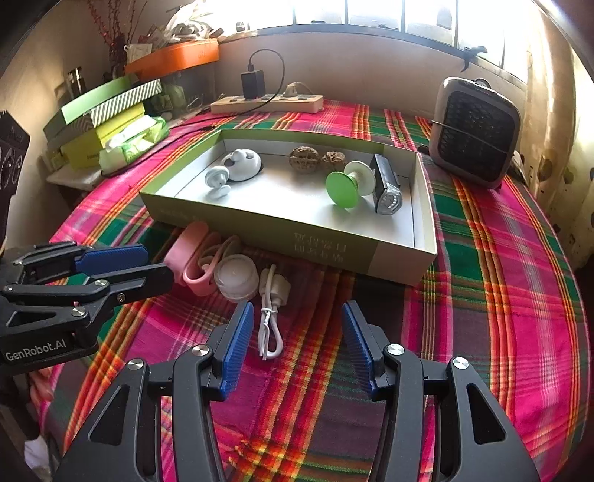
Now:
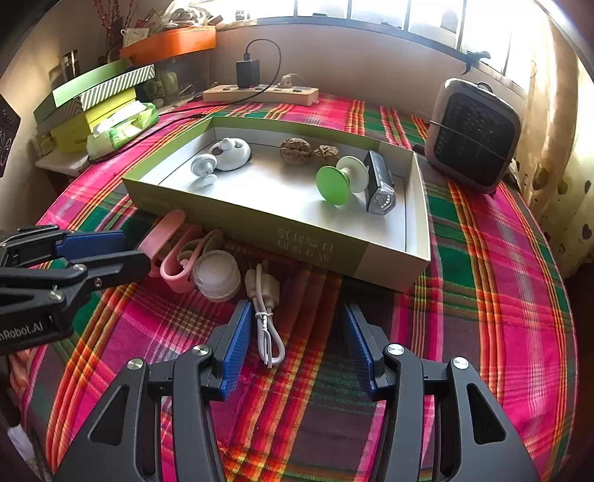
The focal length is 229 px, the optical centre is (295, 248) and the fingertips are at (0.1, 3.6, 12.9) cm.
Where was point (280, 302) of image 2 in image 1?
[288, 301]
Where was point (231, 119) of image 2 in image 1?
[240, 131]
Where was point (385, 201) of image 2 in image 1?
[393, 202]
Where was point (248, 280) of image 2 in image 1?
[261, 281]
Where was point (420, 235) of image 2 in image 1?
[427, 231]
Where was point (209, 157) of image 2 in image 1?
[221, 168]
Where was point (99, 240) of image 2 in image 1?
[119, 255]
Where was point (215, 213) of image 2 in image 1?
[231, 221]
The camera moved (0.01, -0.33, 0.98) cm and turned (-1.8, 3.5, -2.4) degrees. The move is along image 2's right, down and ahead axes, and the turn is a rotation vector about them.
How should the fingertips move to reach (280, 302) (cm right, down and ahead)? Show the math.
Match in image 1: (288, 301)
Lens distortion: small
Without the rotation = (288, 301) rotated by (1.8, -3.5, 2.4) degrees = (272, 293)
Shift in y = 293 - 302 = -9 px, too small to triangulate
Depth by eye ≈ 13.2 cm
Right of the camera = (x - centre x) × depth / focal length = (280 - 295) × 13.2 / 229 = -0.9 cm
Down from the camera = (y - centre y) × depth / focal length = (302 - 248) × 13.2 / 229 = 3.1 cm
Offset = (right, down, depth) - fingertips = (-0.9, 3.1, 13.2) - (0.1, 3.6, 12.9) = (-1.0, -0.5, 0.3) cm
Would closing now pinch that exact spot? yes
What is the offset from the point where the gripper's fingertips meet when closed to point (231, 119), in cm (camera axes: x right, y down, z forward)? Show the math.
Match in image 1: (240, 131)
Lens distortion: too large to triangulate
Depth by eye ≈ 23.2 cm
Right of the camera ≈ -7.5 cm
Down from the camera ≈ -15.2 cm
Offset = (right, down, depth) - fingertips = (-7.5, -15.2, 23.2) - (0.1, 3.6, 12.9) = (-7.6, -18.8, 10.3) cm
Would closing now pinch that exact spot? no
